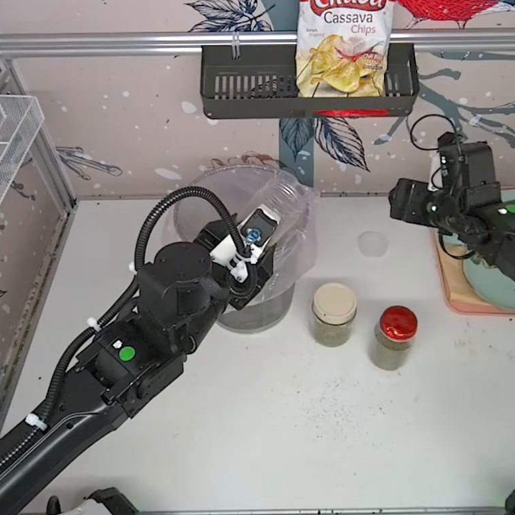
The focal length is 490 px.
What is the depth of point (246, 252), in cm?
53.4
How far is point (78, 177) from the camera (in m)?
1.242
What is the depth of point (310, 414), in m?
0.885
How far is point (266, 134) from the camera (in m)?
1.161
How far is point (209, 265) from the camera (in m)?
0.487
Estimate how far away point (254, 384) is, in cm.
92.2
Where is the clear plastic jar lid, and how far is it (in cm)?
(371, 244), 115.4 cm
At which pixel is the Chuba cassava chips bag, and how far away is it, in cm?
(345, 0), 85.8 cm
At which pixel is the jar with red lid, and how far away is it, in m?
(396, 322), 0.863 m
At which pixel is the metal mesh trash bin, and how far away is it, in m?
(270, 314), 0.966 m
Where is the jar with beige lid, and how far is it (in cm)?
(333, 303), 91.0 cm
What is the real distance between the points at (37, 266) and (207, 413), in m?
0.578
